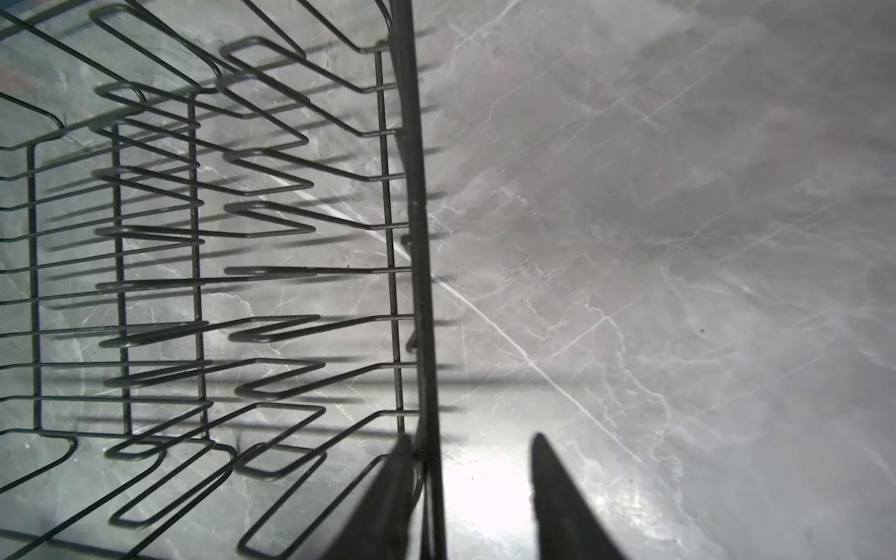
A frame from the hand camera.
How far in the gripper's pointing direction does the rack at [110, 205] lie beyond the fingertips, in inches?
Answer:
around 7.9 in
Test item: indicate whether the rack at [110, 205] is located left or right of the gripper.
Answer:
left
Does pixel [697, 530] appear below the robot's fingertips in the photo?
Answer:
yes
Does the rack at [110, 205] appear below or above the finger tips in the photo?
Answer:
above
